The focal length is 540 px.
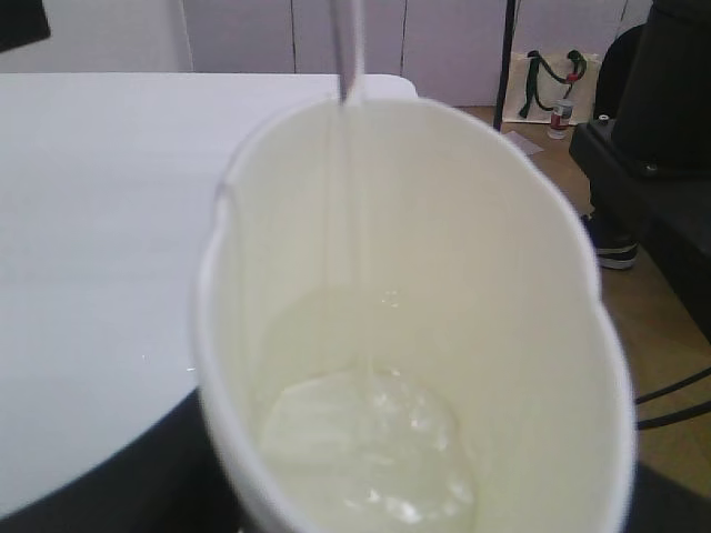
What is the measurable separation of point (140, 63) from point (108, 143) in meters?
1.240

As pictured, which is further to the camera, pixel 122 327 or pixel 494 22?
pixel 494 22

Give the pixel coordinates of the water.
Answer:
(367, 445)

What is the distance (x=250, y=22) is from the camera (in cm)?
188.2

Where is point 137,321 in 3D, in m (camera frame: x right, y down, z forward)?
(-0.108, 0.036, 0.272)

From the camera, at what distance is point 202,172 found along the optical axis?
0.386 m

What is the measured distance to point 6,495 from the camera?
0.660 ft

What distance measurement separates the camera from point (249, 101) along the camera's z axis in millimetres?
483

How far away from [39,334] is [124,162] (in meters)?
0.166

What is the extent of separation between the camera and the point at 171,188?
14.51 inches

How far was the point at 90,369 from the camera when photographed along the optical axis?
0.814ft

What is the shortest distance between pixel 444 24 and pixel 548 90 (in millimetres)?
449

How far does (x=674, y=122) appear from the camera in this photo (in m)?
0.312

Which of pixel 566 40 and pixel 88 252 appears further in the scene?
pixel 566 40

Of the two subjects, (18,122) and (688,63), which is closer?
(688,63)

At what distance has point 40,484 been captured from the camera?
0.205 m

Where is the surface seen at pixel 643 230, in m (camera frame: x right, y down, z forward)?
(0.162, -0.010, 0.309)

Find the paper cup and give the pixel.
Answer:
(444, 312)

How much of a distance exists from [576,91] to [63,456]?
212.3 centimetres
